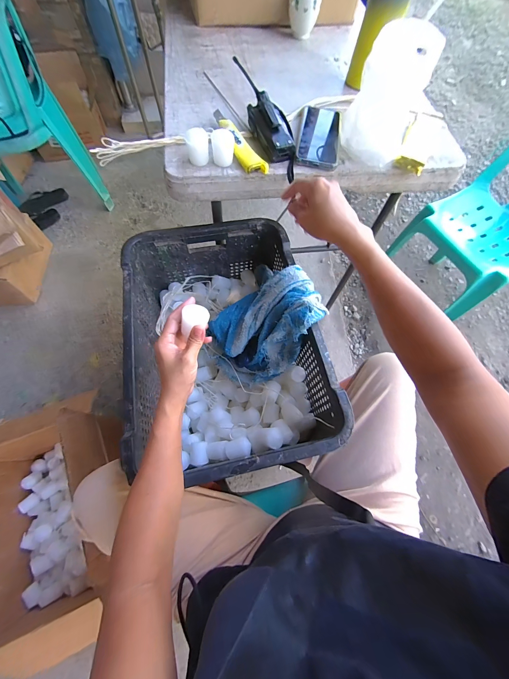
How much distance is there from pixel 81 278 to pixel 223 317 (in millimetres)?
991

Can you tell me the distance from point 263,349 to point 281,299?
113 millimetres

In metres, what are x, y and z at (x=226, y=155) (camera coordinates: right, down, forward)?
(-0.050, -0.329, 0.456)

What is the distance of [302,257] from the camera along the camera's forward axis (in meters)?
1.289

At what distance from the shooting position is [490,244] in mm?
897

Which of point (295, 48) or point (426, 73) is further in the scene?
point (295, 48)

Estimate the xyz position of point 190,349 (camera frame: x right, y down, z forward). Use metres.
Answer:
(-0.091, 0.014, 0.365)

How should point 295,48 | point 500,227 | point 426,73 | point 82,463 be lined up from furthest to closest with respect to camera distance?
1. point 500,227
2. point 295,48
3. point 82,463
4. point 426,73

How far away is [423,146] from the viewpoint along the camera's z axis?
0.499 m

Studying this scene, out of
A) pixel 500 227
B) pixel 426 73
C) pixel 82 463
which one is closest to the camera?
pixel 426 73

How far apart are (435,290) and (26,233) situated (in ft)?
5.982

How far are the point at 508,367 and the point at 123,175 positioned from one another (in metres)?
2.189

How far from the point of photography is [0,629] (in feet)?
2.009

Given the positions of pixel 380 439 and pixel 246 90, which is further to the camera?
pixel 246 90

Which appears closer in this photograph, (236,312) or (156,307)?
(236,312)

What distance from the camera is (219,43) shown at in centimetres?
64.8

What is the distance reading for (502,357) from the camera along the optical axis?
3.698ft

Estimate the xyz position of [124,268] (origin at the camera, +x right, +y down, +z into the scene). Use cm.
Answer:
(-27.5, -14.9, 54.0)

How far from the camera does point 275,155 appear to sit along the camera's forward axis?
18.10 inches

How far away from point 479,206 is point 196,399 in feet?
4.090

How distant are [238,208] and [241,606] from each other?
158.0 cm

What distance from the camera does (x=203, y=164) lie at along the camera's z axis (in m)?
0.463

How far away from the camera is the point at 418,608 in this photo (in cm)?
18.5
